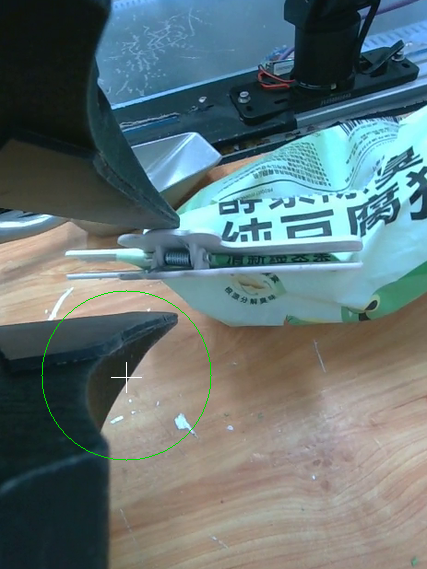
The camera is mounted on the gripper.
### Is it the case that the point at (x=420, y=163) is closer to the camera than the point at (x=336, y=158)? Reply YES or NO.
YES

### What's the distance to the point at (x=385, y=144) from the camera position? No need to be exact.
196 mm

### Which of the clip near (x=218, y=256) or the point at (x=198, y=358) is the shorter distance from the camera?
The clip near (x=218, y=256)

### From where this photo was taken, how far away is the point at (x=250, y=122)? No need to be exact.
380 mm

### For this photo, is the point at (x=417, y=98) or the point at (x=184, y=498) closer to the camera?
The point at (x=184, y=498)

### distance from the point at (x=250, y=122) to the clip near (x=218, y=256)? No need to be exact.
275 mm

